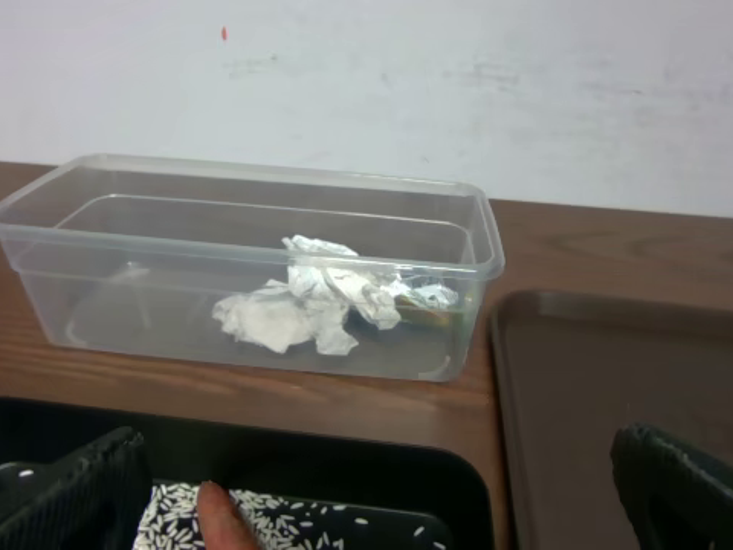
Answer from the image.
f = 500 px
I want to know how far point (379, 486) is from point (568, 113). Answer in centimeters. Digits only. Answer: 45.6
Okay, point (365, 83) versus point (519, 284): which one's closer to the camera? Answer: point (519, 284)
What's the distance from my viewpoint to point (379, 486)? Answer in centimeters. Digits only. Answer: 24.6
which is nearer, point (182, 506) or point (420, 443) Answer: point (182, 506)
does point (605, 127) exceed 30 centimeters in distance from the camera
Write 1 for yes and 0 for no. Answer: 1
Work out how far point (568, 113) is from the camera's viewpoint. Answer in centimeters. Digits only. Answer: 53.4
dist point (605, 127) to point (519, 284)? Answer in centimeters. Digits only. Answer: 23.4
